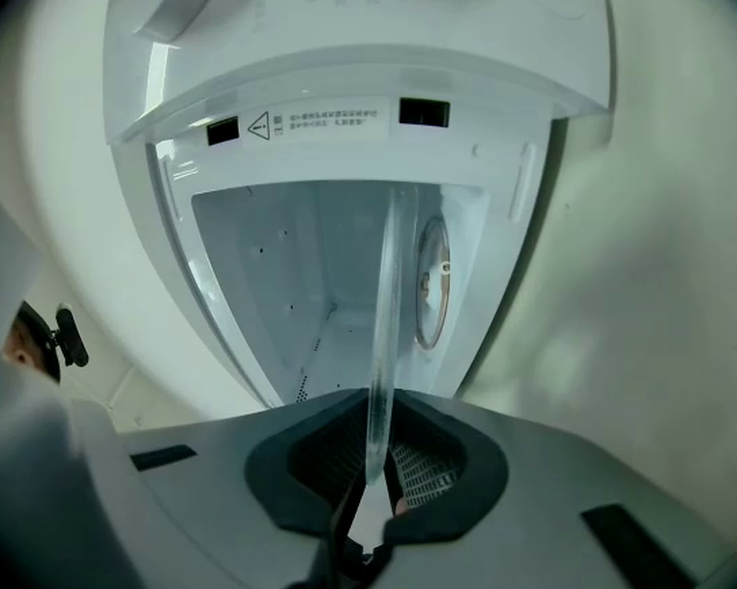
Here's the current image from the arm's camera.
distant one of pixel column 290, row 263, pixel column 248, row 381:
Pixel column 290, row 263.
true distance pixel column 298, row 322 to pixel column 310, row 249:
12.8 cm.
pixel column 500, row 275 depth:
11.0 cm.
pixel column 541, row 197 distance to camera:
9.6 cm.
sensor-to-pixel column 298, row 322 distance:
32.5 cm.
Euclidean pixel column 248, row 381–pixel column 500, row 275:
27.5 cm.
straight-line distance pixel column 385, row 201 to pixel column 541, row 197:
26.2 cm.
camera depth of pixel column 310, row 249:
35.3 cm.
